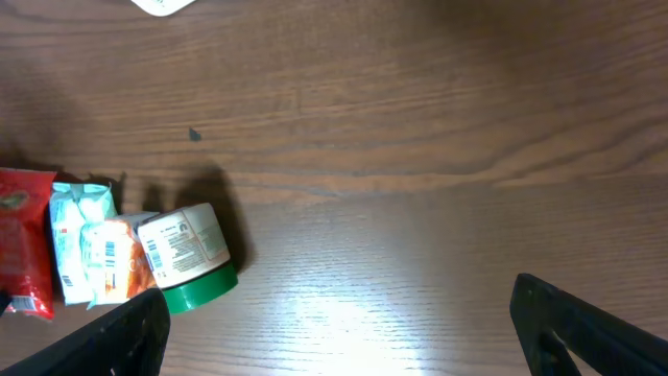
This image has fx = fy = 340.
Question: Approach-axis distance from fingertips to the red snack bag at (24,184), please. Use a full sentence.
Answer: The red snack bag at (24,184) lies ahead of the gripper tips, along the gripper axis, by 250 mm.

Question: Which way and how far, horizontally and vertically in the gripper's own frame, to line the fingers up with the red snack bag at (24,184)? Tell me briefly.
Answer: The gripper should go 327 mm left and 75 mm down.

